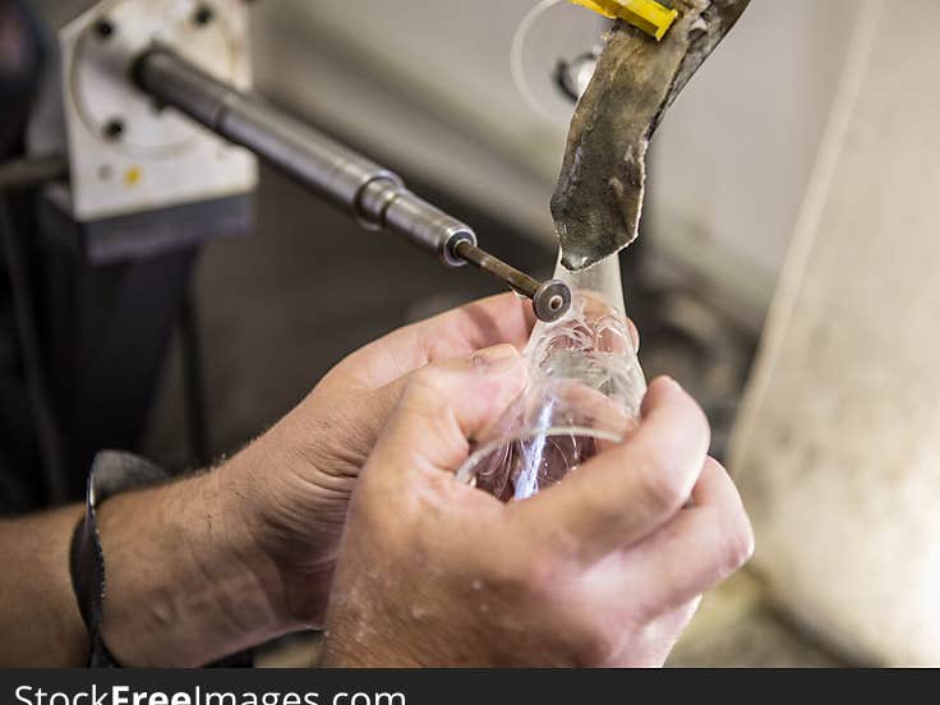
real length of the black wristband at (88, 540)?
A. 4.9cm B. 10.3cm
B
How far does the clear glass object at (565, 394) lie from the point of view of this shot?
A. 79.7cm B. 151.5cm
A
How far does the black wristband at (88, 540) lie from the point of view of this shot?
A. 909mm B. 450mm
A
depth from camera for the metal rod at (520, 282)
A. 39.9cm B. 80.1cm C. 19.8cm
B
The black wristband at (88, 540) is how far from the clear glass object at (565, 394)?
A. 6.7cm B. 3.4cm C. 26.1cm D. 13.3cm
C
